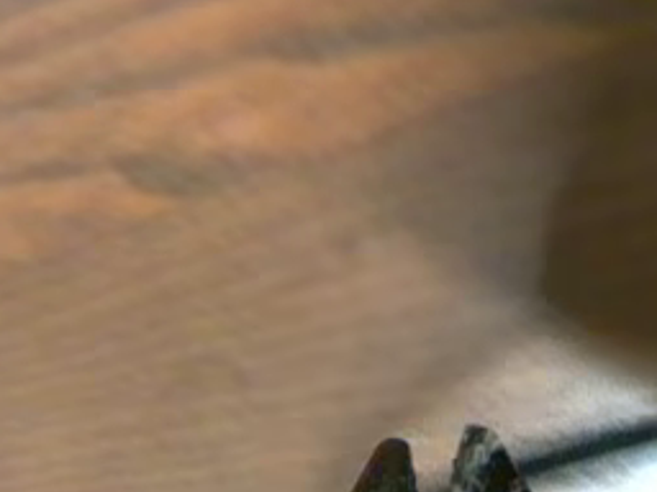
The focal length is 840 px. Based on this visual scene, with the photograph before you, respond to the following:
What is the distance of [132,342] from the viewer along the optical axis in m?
0.179

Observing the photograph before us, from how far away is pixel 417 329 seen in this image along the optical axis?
0.140m

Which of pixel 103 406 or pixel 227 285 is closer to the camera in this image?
pixel 227 285

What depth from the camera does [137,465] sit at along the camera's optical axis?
0.600ft

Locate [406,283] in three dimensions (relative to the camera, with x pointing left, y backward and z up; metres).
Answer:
(-0.013, -0.140, -0.006)

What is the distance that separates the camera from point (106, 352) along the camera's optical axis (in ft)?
0.604

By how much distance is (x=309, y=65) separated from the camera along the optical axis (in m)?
0.145

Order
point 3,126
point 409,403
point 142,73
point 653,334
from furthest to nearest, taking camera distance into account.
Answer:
point 3,126
point 142,73
point 409,403
point 653,334

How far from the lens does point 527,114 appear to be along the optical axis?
4.89 inches

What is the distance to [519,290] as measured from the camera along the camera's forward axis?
12.9 centimetres

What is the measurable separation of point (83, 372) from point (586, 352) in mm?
113

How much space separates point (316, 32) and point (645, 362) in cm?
7.7

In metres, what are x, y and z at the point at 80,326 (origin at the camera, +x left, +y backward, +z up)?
(0.053, -0.187, -0.017)

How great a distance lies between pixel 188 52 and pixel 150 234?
0.038 metres

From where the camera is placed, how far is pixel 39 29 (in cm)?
18.2

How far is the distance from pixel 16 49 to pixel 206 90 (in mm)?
55

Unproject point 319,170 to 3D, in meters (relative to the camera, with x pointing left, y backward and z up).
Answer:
(0.001, -0.147, 0.013)

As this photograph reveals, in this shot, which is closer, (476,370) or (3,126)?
(476,370)

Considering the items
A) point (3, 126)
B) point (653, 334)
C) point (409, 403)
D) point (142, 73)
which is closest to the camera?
point (653, 334)

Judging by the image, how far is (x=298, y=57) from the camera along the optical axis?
146 millimetres

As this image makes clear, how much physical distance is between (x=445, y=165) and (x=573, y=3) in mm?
32

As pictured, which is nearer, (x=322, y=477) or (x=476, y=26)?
(x=476, y=26)

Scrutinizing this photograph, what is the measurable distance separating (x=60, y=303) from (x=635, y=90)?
0.132m
